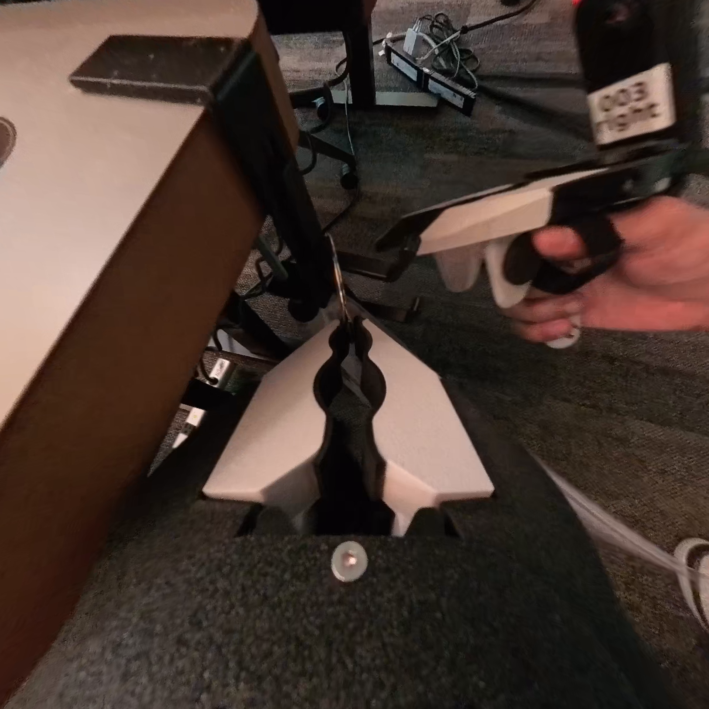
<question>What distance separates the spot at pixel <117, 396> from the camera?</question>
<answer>6.0 centimeters from the camera.</answer>
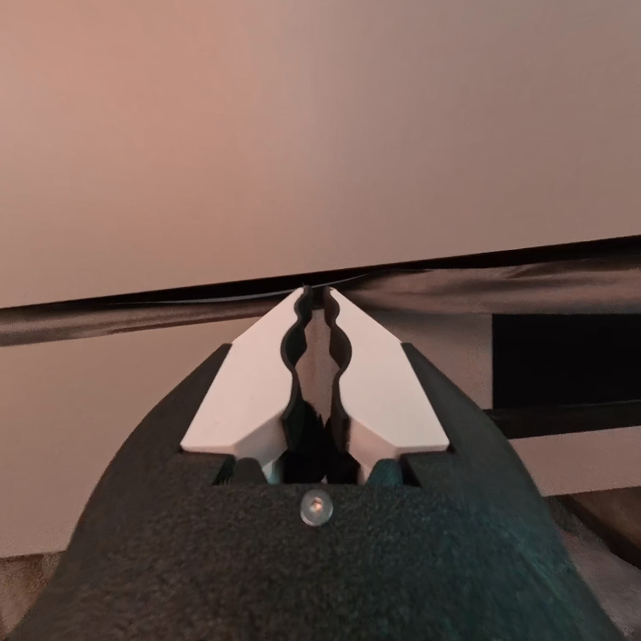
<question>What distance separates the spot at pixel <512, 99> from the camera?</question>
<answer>15.1 centimeters from the camera.</answer>
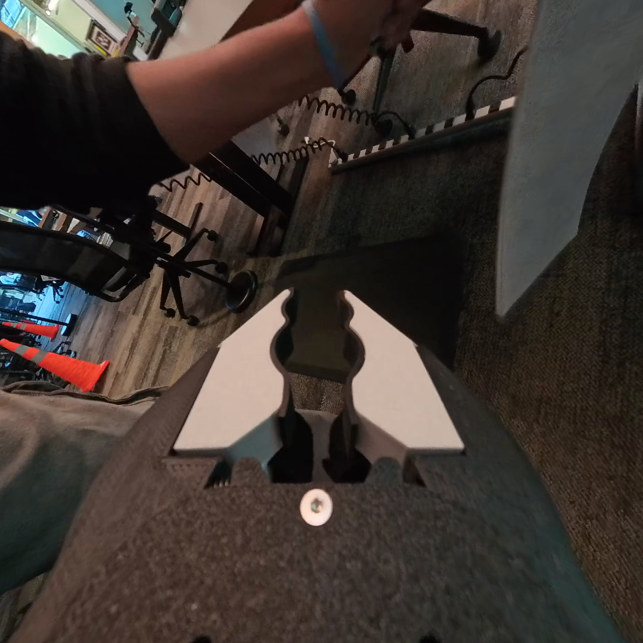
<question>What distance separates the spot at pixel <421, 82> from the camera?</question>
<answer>108.3 centimeters from the camera.</answer>
